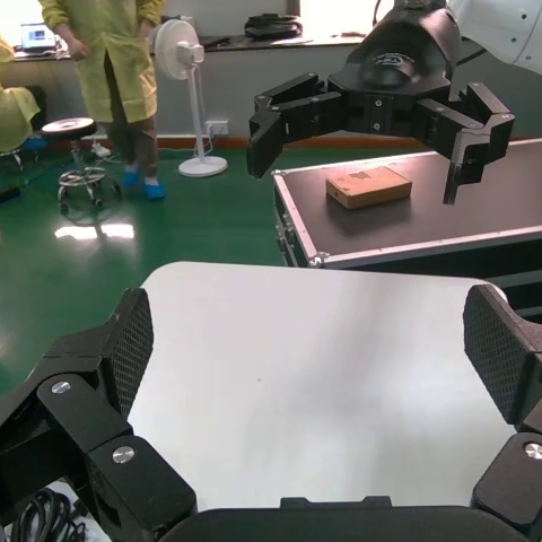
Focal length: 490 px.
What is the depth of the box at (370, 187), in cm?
166.7
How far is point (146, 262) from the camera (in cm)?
244.3
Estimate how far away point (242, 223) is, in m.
2.816
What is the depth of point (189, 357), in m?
0.672
